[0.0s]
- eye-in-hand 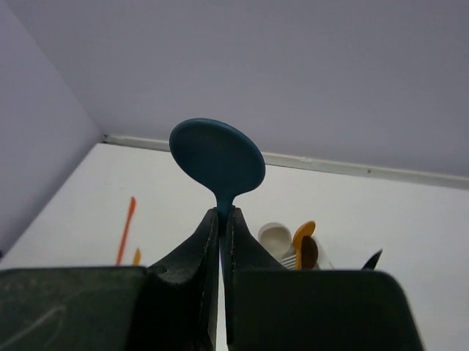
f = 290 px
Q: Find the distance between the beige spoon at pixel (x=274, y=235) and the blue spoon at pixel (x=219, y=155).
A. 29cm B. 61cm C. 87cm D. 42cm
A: A
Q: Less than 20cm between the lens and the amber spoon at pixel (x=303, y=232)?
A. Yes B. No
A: B
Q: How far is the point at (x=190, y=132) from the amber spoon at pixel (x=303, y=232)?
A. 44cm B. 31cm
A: B
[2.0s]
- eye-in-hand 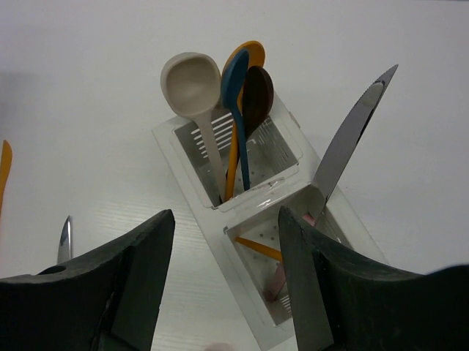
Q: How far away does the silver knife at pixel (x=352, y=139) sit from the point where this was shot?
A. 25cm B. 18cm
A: B
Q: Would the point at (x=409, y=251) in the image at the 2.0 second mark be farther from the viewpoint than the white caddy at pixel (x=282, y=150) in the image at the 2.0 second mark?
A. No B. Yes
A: B
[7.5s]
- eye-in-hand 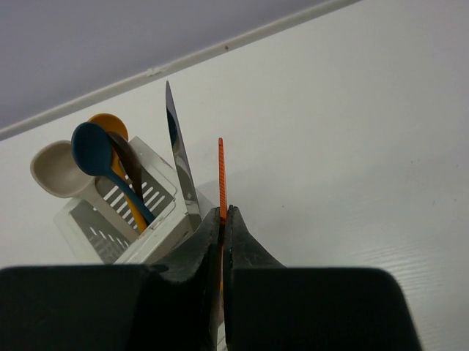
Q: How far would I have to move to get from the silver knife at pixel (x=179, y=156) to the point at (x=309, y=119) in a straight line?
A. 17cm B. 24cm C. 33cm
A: B
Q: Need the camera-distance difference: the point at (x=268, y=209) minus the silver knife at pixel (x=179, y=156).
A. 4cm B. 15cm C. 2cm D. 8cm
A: B
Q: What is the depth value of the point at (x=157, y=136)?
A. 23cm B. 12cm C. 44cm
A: C
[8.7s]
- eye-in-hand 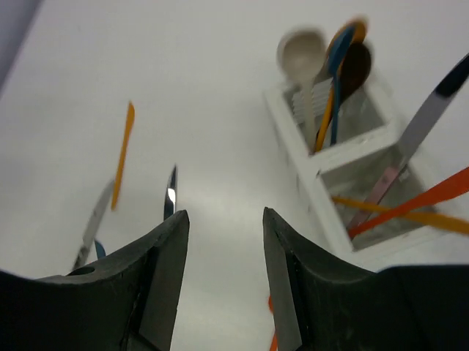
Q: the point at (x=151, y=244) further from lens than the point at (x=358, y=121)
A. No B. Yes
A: A
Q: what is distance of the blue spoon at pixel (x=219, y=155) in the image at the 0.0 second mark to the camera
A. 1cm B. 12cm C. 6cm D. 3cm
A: B
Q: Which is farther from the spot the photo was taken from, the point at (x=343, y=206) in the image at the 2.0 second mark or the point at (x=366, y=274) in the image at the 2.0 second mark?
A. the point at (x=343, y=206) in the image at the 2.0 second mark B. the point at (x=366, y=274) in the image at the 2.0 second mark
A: A
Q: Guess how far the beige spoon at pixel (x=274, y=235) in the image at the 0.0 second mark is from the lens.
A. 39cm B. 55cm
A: A
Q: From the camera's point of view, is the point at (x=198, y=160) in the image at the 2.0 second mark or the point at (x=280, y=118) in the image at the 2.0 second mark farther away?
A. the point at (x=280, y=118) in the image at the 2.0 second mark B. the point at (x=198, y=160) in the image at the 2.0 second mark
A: B
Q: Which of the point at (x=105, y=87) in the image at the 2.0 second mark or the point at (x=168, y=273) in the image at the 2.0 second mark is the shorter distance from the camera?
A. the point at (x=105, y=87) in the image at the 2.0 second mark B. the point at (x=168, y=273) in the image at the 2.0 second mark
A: B
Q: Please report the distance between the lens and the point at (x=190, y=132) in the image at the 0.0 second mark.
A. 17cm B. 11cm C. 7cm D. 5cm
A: B
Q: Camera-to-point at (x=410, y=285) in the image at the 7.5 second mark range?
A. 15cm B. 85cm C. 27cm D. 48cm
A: C
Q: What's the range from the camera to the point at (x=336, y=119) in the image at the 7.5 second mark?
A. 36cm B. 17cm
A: A
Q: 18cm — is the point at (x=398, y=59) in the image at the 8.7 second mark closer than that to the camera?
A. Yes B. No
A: B
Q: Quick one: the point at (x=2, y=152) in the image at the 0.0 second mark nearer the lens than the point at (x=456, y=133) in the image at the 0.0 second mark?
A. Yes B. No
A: B
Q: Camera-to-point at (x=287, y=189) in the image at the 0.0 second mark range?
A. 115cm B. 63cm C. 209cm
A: B
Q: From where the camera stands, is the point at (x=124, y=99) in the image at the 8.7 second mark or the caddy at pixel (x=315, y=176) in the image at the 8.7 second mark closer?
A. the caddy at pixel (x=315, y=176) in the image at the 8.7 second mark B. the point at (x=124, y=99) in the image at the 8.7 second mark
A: A
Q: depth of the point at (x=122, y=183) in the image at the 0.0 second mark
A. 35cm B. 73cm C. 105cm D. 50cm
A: B
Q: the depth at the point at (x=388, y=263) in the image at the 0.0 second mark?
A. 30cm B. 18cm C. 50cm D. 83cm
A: C
